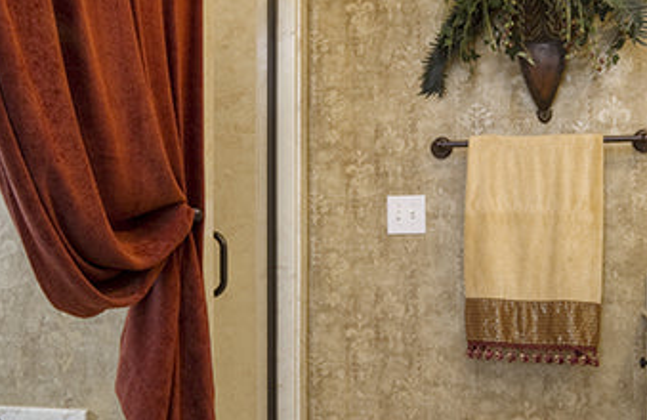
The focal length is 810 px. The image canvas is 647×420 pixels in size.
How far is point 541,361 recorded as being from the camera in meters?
2.37

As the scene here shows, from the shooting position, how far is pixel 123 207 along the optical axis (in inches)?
61.9

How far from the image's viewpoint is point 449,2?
8.37 ft

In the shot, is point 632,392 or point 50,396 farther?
point 632,392

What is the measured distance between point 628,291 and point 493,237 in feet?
1.46

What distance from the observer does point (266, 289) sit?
2.61 meters

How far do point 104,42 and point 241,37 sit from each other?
37.6 inches

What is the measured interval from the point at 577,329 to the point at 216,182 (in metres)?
1.12

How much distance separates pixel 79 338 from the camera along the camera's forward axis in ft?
5.61

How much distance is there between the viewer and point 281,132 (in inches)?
105

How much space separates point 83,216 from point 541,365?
1.60m

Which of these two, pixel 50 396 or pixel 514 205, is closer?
pixel 50 396

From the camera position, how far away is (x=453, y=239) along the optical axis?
2.56m

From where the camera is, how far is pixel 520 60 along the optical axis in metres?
2.42

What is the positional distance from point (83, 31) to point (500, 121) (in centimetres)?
146

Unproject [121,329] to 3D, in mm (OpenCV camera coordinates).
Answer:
(-415, 248, 1698)

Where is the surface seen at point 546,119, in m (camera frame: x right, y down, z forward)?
(0.69, -0.28, 2.46)

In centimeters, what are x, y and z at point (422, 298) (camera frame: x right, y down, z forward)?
(32, 29, 259)

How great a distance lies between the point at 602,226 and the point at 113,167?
148 centimetres

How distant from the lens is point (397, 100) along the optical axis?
2628 millimetres

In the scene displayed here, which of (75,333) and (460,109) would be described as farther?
(460,109)
